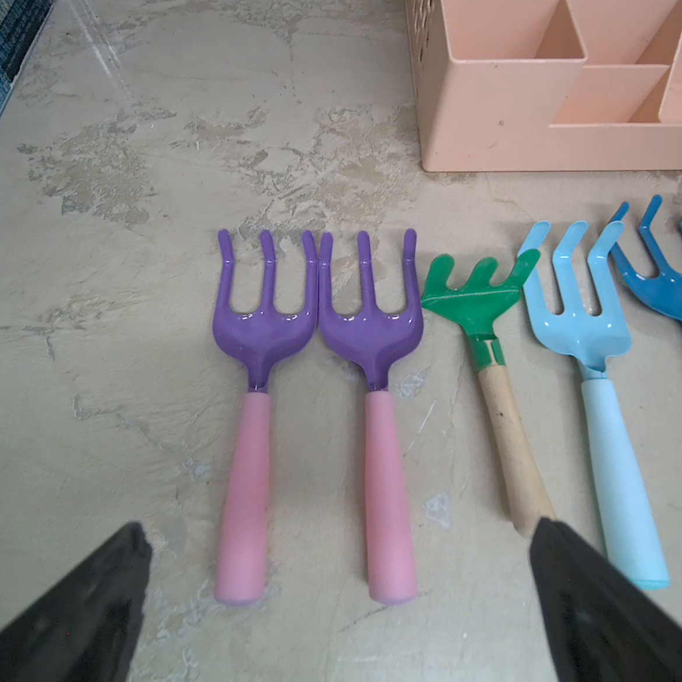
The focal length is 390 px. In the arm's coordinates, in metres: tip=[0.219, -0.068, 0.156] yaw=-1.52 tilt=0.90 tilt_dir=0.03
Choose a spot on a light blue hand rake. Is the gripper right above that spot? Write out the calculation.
Light blue hand rake: at (592, 337)
Going straight down, the gripper lands at: (343, 527)
Error right in the picture ≈ 0.169 m
Error up in the picture ≈ 0.109 m
Picture right, in the arm's axes = (cos(yaw), sin(yaw)) = (cos(-1.52), sin(-1.52)) = (0.051, -0.999)
Picture up, in the arm's axes = (-sin(yaw), cos(yaw)) = (0.999, 0.051)
Move = error right × picture right + error up × picture up = 0.169 × (0.051, -0.999) + 0.109 × (0.999, 0.051) = (0.118, -0.163) m
Goal = tip + move = (0.219, -0.068) + (0.118, -0.163) = (0.337, -0.231) m
Length of the move = √(0.118² + (-0.163)²) = 0.201 m
Lined up (within 0.02 m)? 0.201 ≥ 0.02, so no
